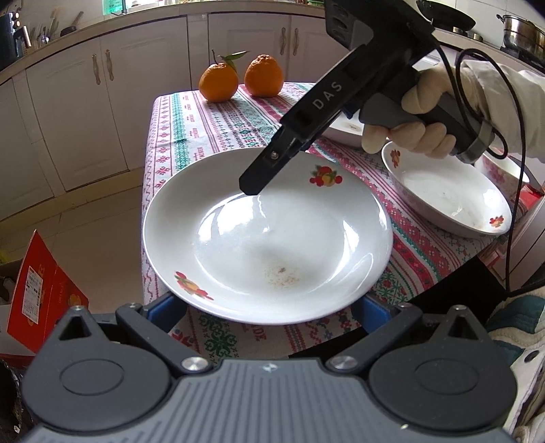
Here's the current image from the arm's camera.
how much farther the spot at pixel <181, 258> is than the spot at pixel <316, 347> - 2.1 cm.
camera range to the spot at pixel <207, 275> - 16.4 cm.
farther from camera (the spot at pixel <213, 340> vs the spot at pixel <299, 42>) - The spot at pixel <299, 42>.
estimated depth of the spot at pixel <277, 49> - 96.2 cm.
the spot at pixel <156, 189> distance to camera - 24.1 cm.
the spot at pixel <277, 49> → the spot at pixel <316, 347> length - 121.7 cm.
